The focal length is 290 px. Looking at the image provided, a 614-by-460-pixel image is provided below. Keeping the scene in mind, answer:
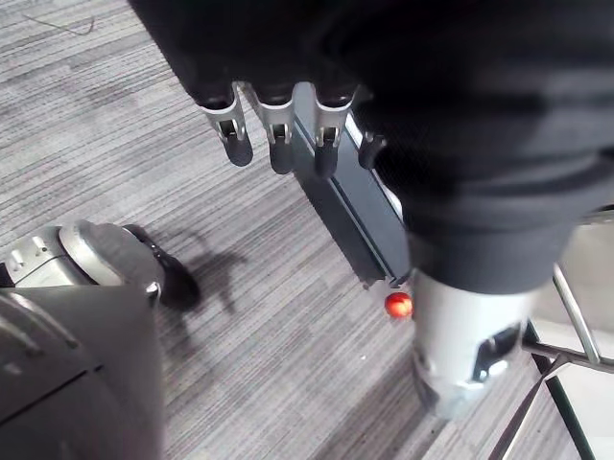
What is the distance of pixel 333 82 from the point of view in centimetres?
9.4

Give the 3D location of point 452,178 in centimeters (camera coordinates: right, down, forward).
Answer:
(3.0, -1.3, 6.4)

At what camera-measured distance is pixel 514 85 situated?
49 mm

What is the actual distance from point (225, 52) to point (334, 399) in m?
0.73

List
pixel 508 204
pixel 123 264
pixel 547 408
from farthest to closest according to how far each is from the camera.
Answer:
1. pixel 547 408
2. pixel 123 264
3. pixel 508 204

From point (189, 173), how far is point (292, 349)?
1.405ft

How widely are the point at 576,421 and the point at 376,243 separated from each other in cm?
103.3

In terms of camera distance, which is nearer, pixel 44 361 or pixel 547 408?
pixel 44 361

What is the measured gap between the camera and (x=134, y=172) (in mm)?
555

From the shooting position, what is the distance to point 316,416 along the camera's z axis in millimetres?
647

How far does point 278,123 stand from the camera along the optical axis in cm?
14.7

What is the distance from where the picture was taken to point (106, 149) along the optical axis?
0.54 meters

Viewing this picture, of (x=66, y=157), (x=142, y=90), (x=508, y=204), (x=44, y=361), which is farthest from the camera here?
(x=142, y=90)

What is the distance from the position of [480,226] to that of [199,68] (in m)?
0.09

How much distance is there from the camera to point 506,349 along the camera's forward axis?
93mm

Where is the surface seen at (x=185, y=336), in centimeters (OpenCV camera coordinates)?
(-24.9, 18.9, 56.0)

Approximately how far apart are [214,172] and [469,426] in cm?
95.8

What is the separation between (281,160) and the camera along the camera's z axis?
0.560ft

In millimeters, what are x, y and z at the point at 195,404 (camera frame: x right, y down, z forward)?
(-228, 316, 555)

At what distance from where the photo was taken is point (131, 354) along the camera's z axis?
0.556ft

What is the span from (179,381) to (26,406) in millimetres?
523

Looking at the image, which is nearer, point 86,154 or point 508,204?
point 508,204

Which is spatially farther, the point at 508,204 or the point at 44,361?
the point at 44,361
